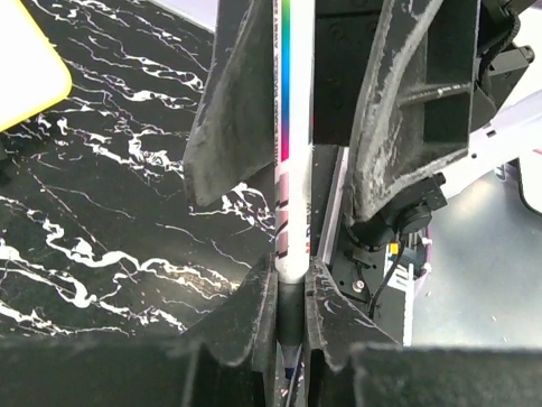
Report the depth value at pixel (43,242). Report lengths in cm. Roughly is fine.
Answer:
42 cm, roughly.
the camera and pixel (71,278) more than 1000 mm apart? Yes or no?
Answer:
no
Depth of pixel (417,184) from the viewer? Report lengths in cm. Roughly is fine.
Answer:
About 43 cm.
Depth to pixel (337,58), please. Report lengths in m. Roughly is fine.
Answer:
That's 0.17 m.
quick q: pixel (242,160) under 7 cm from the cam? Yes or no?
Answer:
no
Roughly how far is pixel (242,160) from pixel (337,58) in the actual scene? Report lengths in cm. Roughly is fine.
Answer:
My estimate is 6 cm.
